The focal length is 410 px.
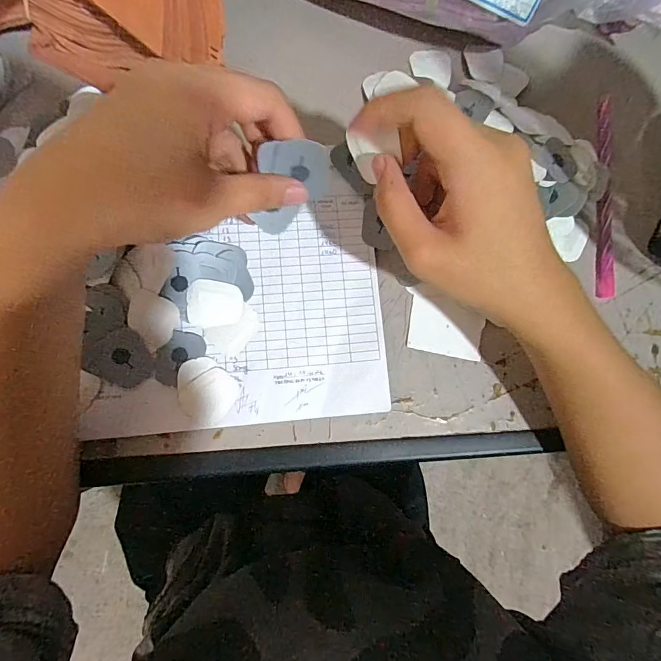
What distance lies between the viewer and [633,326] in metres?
0.335

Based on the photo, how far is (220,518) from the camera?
1.635 ft

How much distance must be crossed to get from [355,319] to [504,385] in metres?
0.128

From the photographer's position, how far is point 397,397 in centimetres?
31.0

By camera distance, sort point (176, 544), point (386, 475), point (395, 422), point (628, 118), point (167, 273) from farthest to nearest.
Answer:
point (386, 475), point (176, 544), point (628, 118), point (395, 422), point (167, 273)

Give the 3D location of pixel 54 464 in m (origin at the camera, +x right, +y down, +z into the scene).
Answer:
(-0.156, 0.076, 0.233)

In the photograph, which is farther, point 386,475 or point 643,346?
point 386,475

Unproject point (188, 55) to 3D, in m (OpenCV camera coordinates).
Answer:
(-0.099, -0.191, 0.285)

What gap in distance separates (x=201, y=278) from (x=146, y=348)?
62mm

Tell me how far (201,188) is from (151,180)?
0.077ft

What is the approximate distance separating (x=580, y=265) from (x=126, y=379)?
14.33 inches

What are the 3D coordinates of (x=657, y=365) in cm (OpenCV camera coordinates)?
(26.7, 2.8, 33.5)

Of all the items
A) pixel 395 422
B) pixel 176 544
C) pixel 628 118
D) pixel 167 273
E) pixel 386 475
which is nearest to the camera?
pixel 167 273

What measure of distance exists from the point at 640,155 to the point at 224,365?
0.389 meters

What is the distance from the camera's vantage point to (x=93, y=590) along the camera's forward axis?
0.956 meters

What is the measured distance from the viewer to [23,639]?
21.6cm

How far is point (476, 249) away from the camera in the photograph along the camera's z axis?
0.691 ft

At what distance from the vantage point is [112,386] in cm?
28.3

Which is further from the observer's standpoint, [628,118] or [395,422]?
[628,118]

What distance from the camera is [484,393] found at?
1.041 feet

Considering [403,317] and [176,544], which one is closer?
[403,317]

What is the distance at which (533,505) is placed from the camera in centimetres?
110.6

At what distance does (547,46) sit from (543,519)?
1.125m
